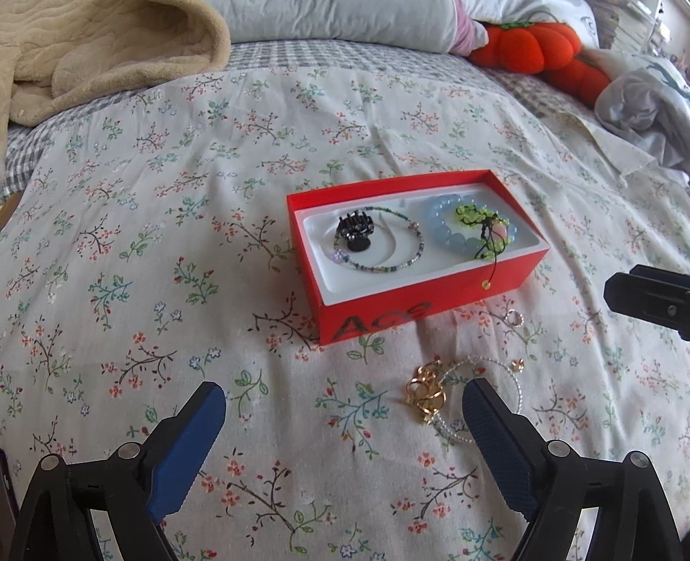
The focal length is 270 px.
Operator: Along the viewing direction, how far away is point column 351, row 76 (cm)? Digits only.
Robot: 38.9
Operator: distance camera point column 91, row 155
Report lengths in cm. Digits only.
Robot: 33.9
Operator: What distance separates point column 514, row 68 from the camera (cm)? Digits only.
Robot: 57.8
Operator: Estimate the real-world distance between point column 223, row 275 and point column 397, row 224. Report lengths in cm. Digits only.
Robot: 13.7
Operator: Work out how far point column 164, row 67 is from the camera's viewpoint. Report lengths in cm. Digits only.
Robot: 33.4
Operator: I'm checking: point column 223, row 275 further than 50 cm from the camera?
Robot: no
